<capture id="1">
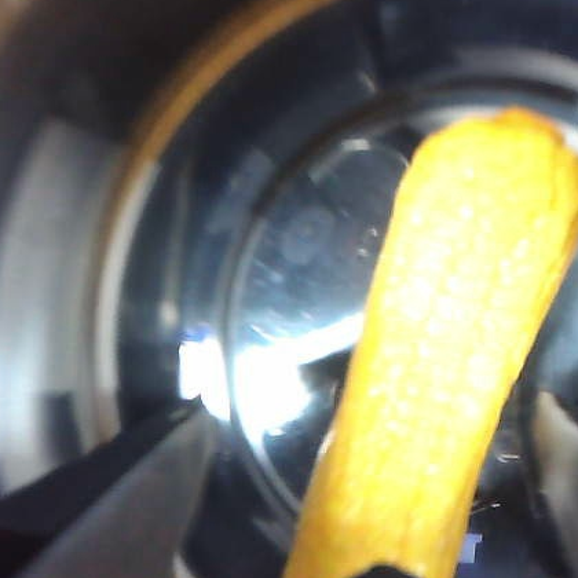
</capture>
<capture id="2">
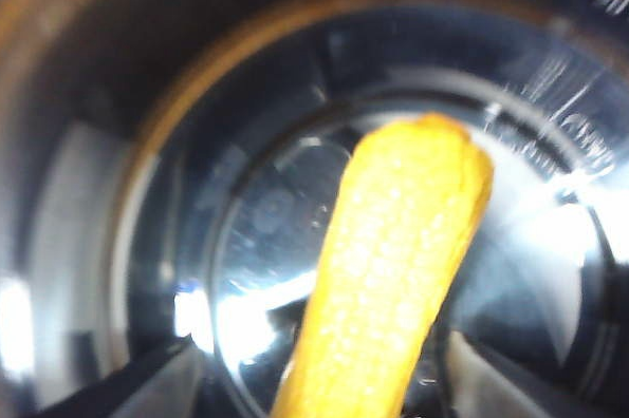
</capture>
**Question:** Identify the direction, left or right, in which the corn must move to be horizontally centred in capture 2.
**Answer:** left

